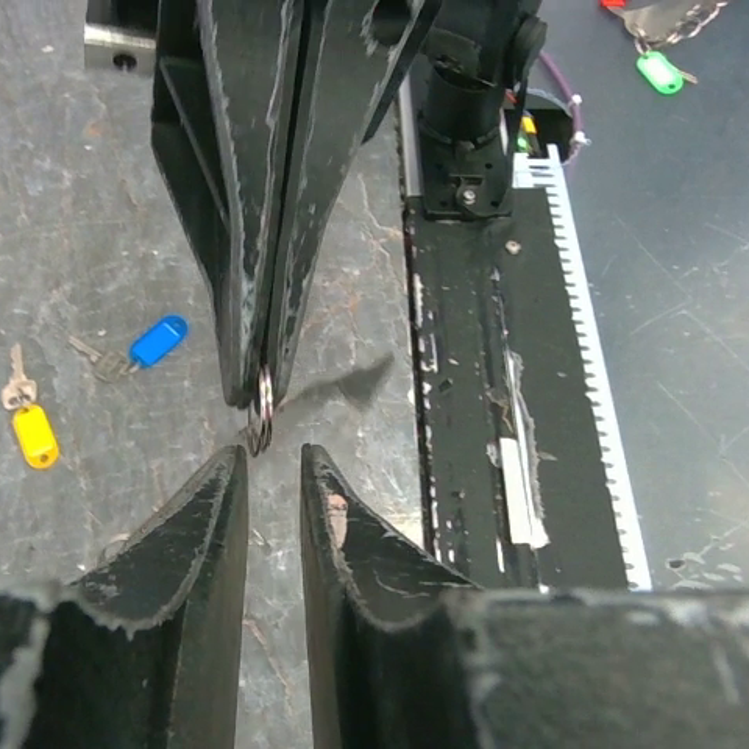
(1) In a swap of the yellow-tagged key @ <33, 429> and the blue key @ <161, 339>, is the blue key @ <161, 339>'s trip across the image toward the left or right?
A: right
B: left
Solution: B
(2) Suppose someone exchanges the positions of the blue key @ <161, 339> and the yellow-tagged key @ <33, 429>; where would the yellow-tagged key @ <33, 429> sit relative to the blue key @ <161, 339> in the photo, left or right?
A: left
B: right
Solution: B
